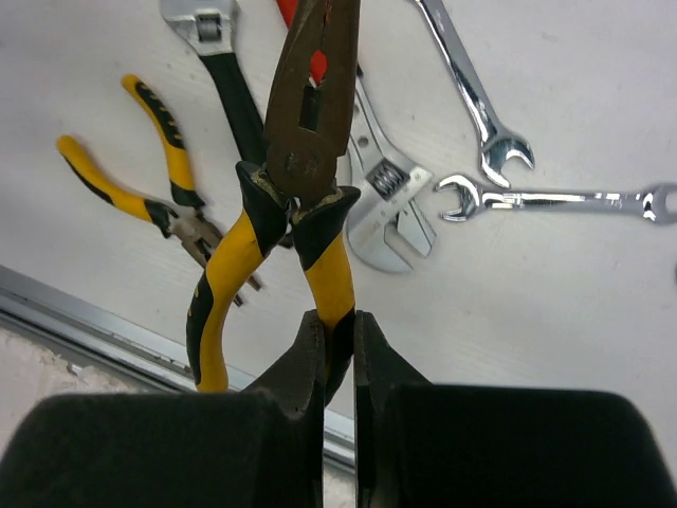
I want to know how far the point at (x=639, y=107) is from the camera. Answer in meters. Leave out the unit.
0.246
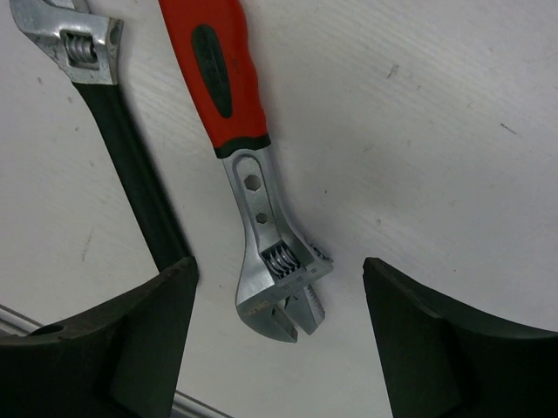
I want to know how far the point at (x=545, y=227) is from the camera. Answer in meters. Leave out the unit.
0.179
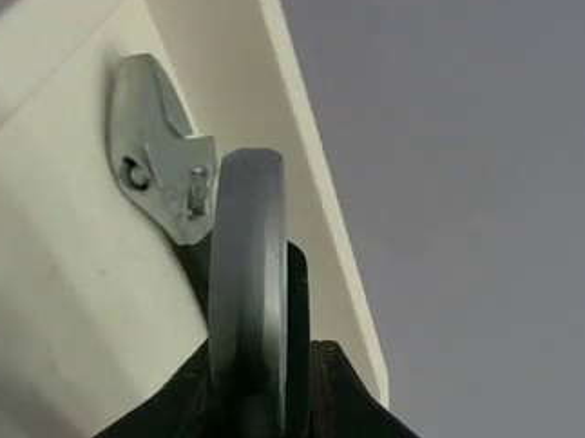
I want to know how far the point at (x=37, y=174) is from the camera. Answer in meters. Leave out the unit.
0.160
